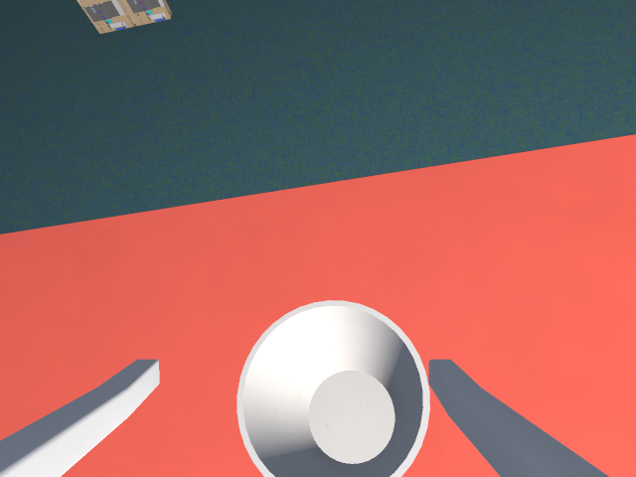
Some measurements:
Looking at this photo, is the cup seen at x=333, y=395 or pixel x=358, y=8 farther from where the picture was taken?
Pixel x=358, y=8 lies farther out.

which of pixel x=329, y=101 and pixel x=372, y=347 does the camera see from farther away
It would be pixel x=329, y=101.

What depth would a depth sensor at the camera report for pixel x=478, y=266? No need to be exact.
Approximately 0.3 m.

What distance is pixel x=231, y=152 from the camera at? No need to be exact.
Pixel x=231, y=152 sits about 1.7 m away.

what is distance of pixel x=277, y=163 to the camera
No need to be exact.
It's roughly 1.6 m from the lens.

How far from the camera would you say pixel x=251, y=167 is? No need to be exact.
It's about 1.6 m away.

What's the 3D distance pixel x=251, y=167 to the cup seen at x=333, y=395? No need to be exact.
Somewhere around 1.4 m.

